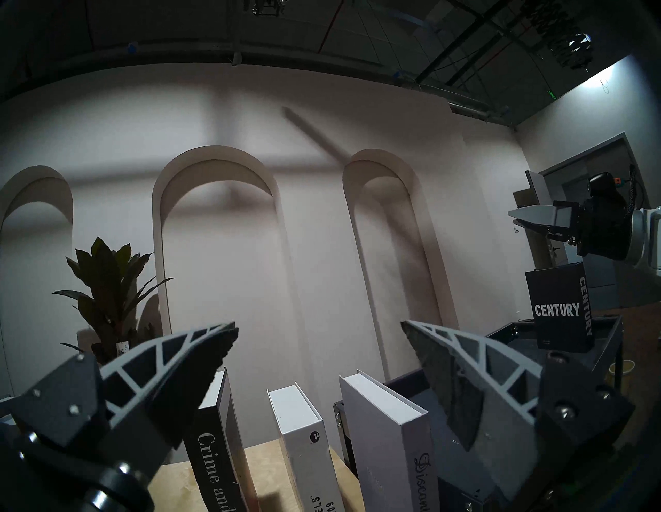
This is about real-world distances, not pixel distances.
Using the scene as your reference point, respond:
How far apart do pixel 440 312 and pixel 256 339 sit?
1.56 meters

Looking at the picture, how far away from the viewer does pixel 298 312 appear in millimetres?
1616

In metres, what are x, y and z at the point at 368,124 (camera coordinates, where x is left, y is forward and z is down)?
(-0.392, 2.125, -1.135)

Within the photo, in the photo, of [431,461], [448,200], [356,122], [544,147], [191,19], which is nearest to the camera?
[431,461]

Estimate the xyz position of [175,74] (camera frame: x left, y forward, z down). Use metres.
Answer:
(1.105, 1.615, -1.337)

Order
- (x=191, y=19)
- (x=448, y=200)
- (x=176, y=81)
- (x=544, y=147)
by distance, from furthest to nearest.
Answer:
(x=544, y=147)
(x=191, y=19)
(x=448, y=200)
(x=176, y=81)

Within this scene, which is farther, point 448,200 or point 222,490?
point 448,200

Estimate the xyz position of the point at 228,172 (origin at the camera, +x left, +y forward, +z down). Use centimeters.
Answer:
(70.0, 180.3, -60.4)

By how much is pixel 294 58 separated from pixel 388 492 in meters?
2.68

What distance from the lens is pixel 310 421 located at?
26.0 cm

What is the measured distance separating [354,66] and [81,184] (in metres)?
2.45

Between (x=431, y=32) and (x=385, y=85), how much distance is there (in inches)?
104.88

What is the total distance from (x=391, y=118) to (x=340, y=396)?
2350mm

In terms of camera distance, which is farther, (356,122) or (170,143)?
(356,122)

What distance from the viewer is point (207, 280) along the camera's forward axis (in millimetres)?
1602

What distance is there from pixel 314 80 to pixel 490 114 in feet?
9.05

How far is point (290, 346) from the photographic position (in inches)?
66.25

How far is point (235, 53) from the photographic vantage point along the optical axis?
171.5 cm

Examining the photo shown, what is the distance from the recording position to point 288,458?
250mm

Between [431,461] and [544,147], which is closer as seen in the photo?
[431,461]

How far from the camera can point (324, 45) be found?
3545 mm

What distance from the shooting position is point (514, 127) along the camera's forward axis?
11.548 feet

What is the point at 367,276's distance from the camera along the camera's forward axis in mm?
2016
